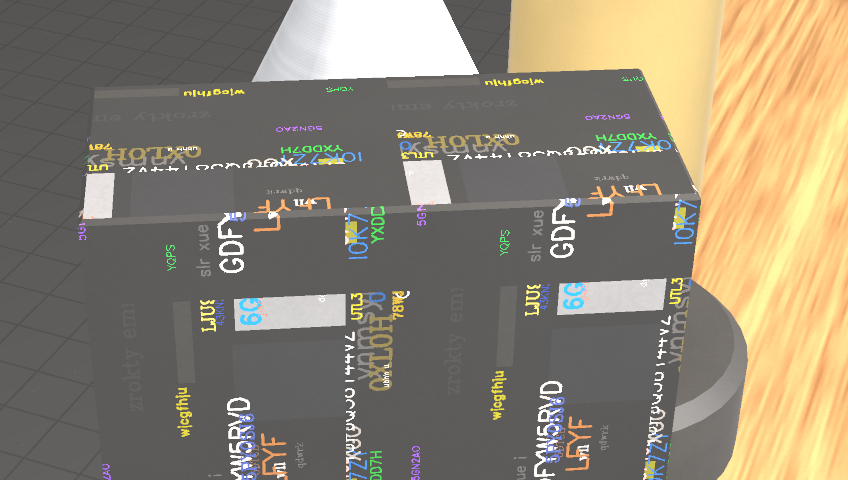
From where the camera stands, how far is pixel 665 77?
40.4 centimetres

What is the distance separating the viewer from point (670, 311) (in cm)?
28.6

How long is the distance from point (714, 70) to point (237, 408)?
7.14 inches

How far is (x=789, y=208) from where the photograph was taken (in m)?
0.591

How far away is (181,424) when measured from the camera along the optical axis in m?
0.287

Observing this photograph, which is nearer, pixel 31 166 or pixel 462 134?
pixel 462 134

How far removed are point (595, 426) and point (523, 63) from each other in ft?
0.458

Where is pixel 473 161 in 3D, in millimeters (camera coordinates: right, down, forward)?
(8, -13, 281)

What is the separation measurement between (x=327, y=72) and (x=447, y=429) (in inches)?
3.10

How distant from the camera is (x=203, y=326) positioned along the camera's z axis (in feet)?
0.909

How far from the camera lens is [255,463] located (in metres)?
0.293

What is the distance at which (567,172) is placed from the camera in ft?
0.916

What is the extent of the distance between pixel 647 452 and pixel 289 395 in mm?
63

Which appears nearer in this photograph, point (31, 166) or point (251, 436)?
point (251, 436)

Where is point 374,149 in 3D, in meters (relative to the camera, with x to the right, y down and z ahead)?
(-0.008, -0.015, 0.284)

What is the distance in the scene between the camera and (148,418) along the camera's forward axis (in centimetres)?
28.6

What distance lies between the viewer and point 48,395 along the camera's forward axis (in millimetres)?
1572

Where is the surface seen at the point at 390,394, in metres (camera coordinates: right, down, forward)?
(-0.006, 0.025, 0.289)

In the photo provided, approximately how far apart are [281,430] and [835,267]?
0.313 meters

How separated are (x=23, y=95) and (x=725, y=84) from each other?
1494 mm

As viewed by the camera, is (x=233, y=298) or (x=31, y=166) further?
(x=31, y=166)
